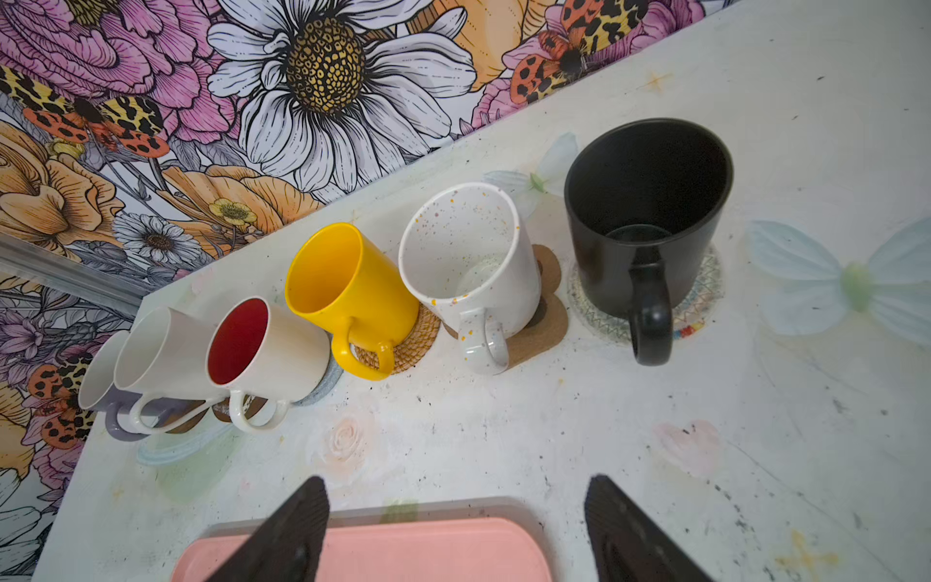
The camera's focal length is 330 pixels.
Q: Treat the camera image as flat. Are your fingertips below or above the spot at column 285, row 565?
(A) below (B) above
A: (B) above
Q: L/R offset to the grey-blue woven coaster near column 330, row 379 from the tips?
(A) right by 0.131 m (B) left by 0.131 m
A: (B) left by 0.131 m
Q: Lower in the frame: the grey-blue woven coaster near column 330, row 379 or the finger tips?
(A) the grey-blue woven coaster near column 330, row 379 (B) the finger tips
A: (B) the finger tips
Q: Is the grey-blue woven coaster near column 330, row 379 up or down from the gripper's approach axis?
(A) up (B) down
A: (B) down
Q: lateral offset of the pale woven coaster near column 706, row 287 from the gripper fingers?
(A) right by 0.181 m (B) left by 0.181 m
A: (A) right by 0.181 m
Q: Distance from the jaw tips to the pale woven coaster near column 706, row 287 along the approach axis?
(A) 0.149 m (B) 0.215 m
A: (A) 0.149 m
